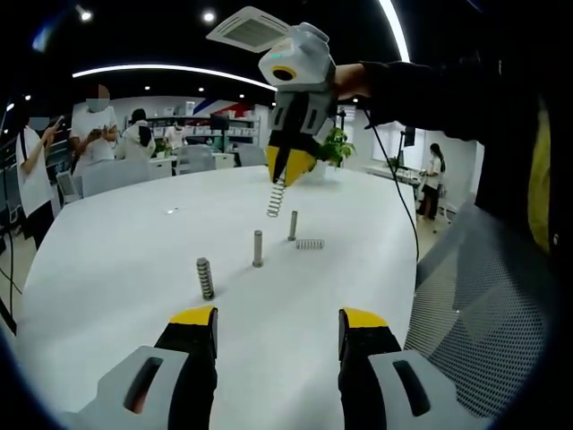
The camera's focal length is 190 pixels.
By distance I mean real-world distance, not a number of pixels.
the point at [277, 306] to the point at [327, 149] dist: 77.5 centimetres
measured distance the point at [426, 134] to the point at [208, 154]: 560.5 centimetres
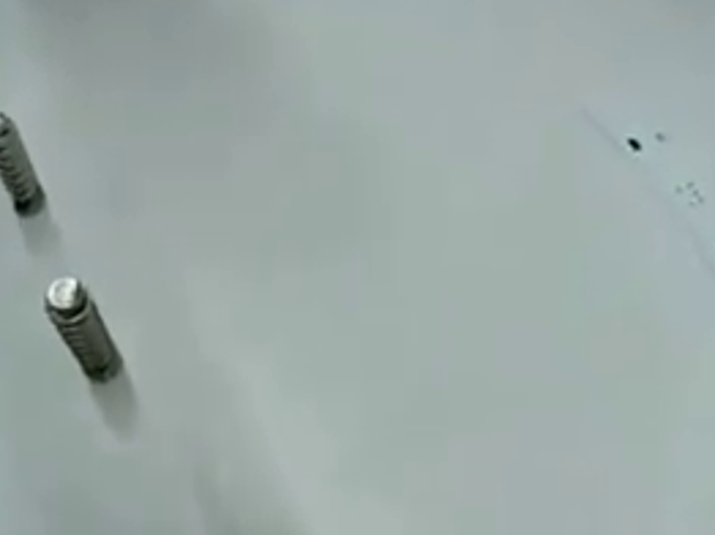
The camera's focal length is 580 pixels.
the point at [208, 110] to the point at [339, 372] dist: 16.1 centimetres
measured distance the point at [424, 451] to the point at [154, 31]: 29.3 centimetres
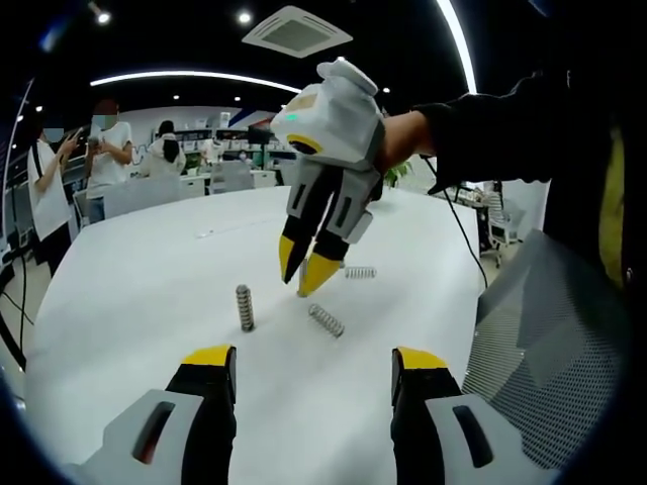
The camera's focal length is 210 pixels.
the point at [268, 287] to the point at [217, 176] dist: 268.5 centimetres
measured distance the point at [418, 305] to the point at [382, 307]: 5.9 centimetres
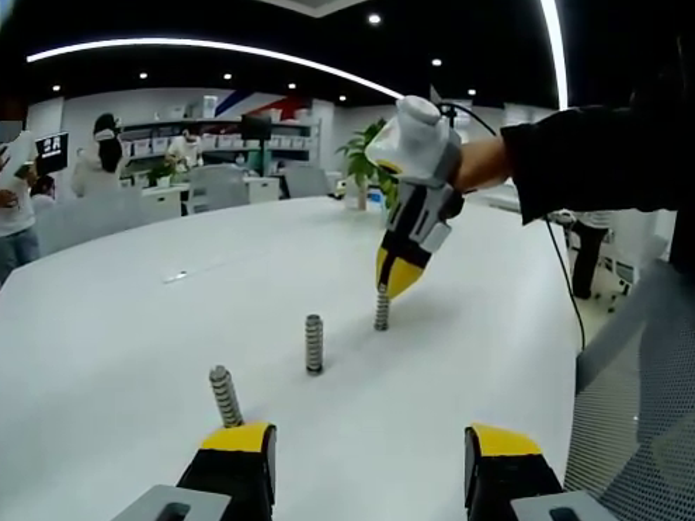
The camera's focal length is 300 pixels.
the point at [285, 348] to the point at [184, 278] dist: 28.3 centimetres
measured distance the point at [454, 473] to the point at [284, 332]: 23.4 centimetres
